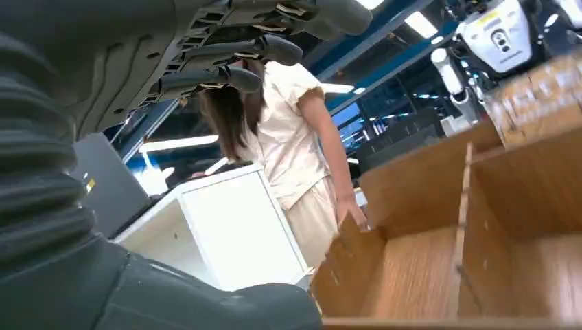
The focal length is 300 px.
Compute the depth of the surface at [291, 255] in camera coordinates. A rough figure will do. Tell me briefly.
Around 23 in.
